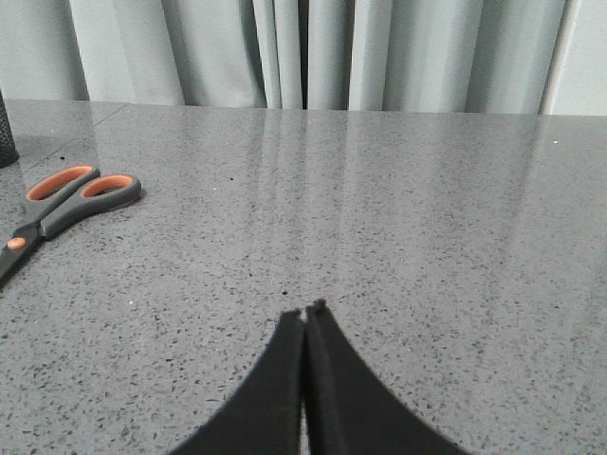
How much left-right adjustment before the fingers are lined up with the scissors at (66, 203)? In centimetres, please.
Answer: About 17.1 centimetres to the left, I think.
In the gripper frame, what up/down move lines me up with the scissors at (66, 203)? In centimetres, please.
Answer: Go 3.8 centimetres down.
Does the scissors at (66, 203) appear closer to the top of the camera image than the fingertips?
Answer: Yes.
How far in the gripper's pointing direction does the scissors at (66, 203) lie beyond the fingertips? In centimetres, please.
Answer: 22.5 centimetres along the approach axis.
